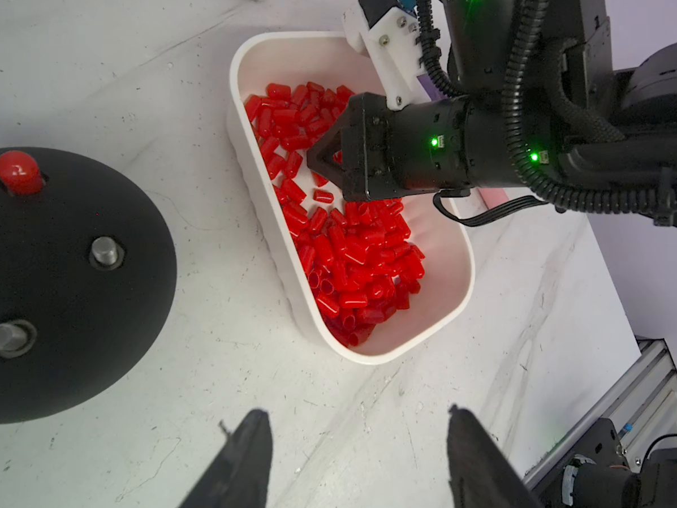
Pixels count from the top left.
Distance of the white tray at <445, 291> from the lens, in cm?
33.9 cm
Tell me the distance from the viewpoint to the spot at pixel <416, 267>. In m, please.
0.357 m
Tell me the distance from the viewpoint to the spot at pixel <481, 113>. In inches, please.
8.1 in
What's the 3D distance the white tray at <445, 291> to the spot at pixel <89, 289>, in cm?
26.4 cm
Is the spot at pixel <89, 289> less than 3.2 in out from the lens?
no
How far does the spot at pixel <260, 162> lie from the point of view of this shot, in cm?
25.7 cm
